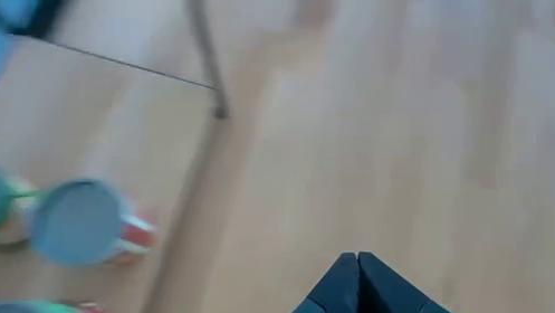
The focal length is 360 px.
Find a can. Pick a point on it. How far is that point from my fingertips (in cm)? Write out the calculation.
Where the fingertips would meet: pixel (353, 268), depth ≈ 11.0 cm
Can: pixel (89, 228), depth ≈ 26.0 cm
Forward = object depth - fingertip depth = 26.0 - 11.0 = 15.0 cm
Right of the fingertips ≈ -17.7 cm
Down from the fingertips ≈ -0.2 cm
Total distance = √(forward² + right² + down²) = √(15.0² + (-17.7)² + (-0.2)²) = 23.2 cm
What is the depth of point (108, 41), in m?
0.399
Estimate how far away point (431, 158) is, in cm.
41.6
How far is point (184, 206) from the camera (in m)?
0.368
